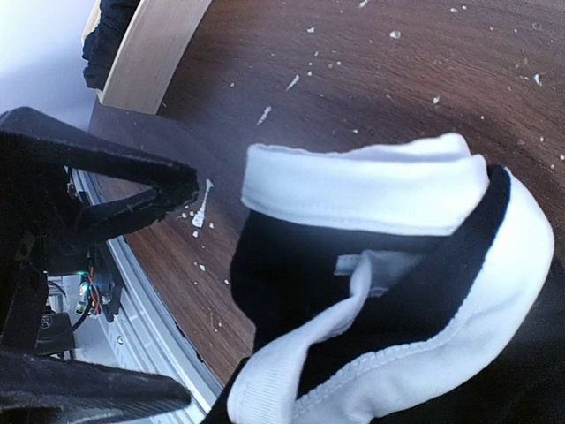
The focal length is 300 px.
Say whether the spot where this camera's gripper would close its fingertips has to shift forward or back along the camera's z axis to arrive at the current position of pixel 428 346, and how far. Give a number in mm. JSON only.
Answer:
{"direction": "back", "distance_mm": 32}

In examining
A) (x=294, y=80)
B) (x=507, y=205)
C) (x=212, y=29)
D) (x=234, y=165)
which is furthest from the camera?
(x=212, y=29)

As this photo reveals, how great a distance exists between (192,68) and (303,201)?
0.567ft

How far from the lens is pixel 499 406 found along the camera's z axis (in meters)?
0.07

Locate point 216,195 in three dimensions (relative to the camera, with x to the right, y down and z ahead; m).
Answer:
(-0.040, -0.008, 0.170)

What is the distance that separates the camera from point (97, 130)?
34.8cm

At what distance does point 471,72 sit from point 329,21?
0.07m

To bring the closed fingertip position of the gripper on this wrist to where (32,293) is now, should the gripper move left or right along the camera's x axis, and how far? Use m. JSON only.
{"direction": "left", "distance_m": 0.100}

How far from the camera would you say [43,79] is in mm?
332

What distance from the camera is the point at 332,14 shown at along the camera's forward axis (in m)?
0.12

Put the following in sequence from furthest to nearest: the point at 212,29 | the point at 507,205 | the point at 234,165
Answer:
1. the point at 212,29
2. the point at 234,165
3. the point at 507,205

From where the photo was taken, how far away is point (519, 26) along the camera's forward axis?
71 mm

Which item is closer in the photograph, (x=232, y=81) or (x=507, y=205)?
(x=507, y=205)

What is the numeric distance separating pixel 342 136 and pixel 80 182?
1.430 feet

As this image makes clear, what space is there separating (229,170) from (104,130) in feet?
0.88

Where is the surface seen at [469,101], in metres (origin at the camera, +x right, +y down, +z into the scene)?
(0.064, -0.038, 0.087)

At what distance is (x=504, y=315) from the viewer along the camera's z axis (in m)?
0.06

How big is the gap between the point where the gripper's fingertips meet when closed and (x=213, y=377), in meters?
0.11

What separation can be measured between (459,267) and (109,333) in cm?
38.4

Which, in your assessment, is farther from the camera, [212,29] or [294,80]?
[212,29]

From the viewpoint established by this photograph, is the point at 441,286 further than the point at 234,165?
No

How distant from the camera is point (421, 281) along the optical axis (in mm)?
65

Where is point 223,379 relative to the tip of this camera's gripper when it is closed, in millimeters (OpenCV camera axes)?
(-42, 54, 76)

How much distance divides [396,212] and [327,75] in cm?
8.7

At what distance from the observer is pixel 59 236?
0.10m

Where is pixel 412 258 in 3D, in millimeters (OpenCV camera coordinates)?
(33, 13, 74)

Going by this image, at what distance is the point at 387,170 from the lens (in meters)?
0.06
